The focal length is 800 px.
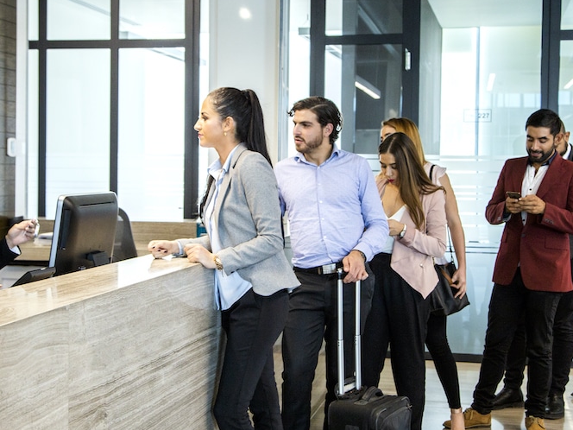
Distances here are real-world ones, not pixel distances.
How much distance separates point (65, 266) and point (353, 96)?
3794 mm

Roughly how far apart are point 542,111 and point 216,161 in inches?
78.6

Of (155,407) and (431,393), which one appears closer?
(155,407)

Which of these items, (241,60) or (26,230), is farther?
(241,60)

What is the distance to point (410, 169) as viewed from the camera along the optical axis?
3745mm

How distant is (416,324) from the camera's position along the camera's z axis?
366 centimetres

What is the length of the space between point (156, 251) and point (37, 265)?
116 inches

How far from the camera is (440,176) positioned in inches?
154

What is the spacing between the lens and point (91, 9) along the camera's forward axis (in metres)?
6.38

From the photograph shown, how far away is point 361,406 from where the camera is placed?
9.64 feet

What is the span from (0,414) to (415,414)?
249 centimetres

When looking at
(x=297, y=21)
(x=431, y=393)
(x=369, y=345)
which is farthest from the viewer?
(x=297, y=21)

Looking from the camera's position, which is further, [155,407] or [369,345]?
[369,345]

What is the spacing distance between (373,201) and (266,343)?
36.7 inches

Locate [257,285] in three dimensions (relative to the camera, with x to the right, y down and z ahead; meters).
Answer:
(-0.10, 0.23, 2.65)

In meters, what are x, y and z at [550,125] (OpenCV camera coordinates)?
(1.34, -0.46, 4.11)

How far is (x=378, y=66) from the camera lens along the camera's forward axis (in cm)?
614

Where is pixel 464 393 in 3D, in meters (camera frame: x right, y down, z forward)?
(1.14, 1.14, 5.21)

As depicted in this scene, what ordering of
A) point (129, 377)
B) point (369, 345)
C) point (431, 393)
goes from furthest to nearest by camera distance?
point (431, 393)
point (369, 345)
point (129, 377)

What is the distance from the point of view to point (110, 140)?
21.0 ft

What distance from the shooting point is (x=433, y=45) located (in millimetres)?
6095

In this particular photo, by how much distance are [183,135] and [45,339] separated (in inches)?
184

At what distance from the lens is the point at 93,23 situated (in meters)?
6.38
